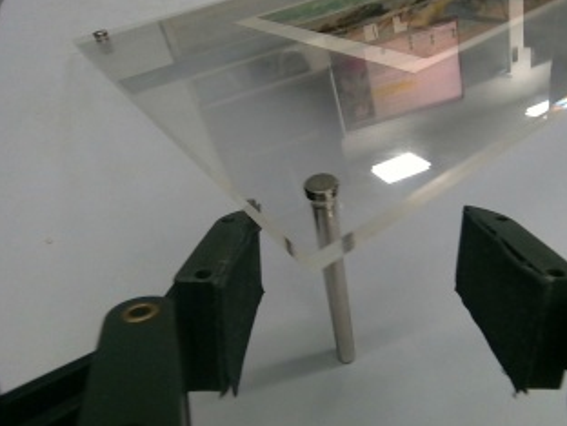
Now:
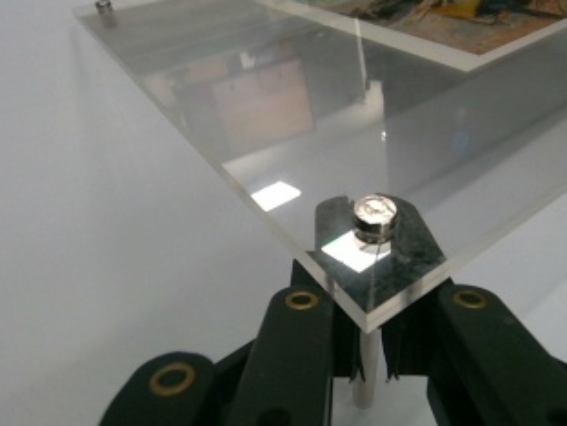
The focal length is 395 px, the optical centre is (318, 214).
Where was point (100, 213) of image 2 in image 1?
[439, 133]
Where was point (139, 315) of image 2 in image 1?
[485, 198]
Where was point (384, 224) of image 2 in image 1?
moved
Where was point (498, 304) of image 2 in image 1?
on the gripper
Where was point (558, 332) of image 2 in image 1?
out of view
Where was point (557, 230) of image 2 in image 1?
out of view
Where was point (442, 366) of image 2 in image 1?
on the gripper
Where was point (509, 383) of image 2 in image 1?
on the gripper
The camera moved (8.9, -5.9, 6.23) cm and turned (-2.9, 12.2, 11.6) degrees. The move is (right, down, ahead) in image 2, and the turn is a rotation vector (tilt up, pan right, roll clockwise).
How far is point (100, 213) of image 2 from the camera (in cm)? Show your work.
In image 1: (439, 133)
Lens distortion: small
Corrected for the turn = (439, 133) rotated by (2.9, -12.2, -11.6) degrees = (333, 101)
Disparity in x = 333 - 100 = 233 px
Pixels from centre = 333 - 318 = 15 px
Depth = (focal length · move right - pixels from centre · move ahead) / disparity = (395 · 8.9 - 15 · 6.23) / 233 = (3515.5 - 93.45) / 233 = 3422.05 / 233 = 14.7 cm
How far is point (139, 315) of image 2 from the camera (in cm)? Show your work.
In image 1: (485, 198)
Lens distortion: small
Corrected for the turn = (485, 198) rotated by (2.9, -12.2, -11.6) degrees = (386, 156)
Disparity in x = 386 - 139 = 247 px
Pixels from centre = 386 - 318 = 68 px
Depth = (focal length · move right - pixels from centre · move ahead) / disparity = (395 · 8.9 - 68 · 6.23) / 247 = (3515.5 - 423.64) / 247 = 3091.86 / 247 = 12.5 cm
